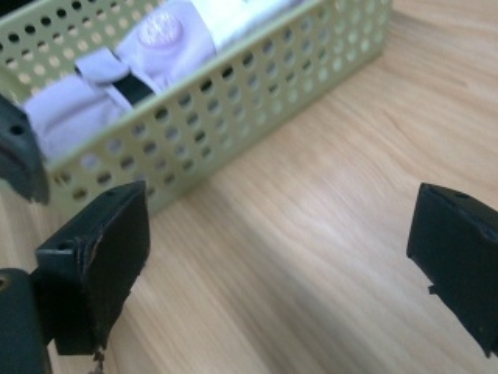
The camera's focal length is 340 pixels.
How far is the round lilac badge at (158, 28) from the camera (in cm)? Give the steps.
Real span ≈ 2.7 cm
Edges: (140, 28), (181, 28)
Span in the image = 181 − 140 = 41 px
Depth = focal length × real span ÷ span in the image = 340 × 2.7 ÷ 41 = 22.4 cm
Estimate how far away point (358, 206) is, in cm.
20.5
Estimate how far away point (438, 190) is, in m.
0.085
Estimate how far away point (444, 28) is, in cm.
28.1
